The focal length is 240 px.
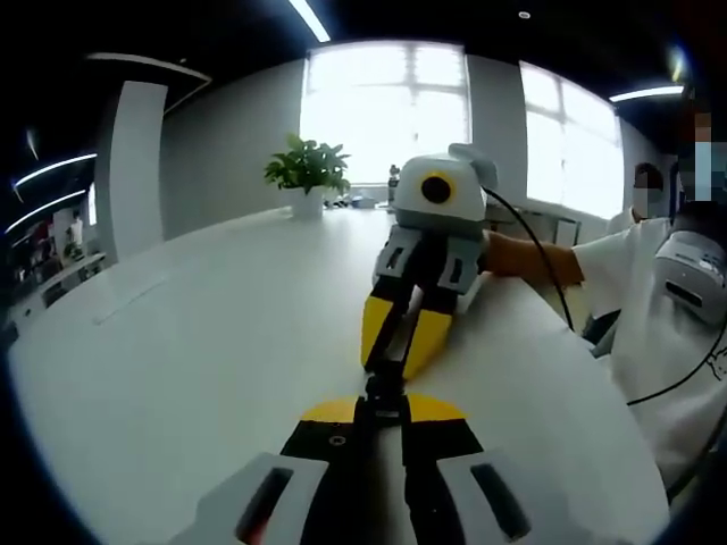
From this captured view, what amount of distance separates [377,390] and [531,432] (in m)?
0.094

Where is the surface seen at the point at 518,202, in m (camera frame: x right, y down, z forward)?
(1.478, -0.858, 2.045)

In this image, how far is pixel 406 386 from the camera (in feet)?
0.457

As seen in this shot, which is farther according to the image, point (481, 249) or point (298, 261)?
point (298, 261)

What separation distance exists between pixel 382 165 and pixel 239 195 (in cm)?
163.6

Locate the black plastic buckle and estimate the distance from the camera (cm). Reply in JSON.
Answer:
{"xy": [385, 384], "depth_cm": 13.3}

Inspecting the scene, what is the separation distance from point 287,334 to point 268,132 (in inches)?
106.63

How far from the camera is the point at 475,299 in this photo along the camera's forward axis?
0.248 m

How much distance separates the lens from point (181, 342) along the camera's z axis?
16.4cm

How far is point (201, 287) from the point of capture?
11.04 inches

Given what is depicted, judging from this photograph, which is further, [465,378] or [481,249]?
[481,249]

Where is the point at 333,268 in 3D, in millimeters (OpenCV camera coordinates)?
(-59, -25, 341)

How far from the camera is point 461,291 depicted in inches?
6.87

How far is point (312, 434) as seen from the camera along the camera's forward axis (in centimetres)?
7.4

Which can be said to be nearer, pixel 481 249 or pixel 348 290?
pixel 481 249

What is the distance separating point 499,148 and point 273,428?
2.626m

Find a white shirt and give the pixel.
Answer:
(665,330)

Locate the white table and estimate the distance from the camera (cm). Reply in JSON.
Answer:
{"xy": [205, 363], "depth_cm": 14.5}

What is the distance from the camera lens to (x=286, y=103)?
188.8cm

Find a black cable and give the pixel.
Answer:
(544,256)

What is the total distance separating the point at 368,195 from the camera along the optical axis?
1341 mm

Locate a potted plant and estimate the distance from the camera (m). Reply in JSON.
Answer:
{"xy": [307, 173], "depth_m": 0.851}
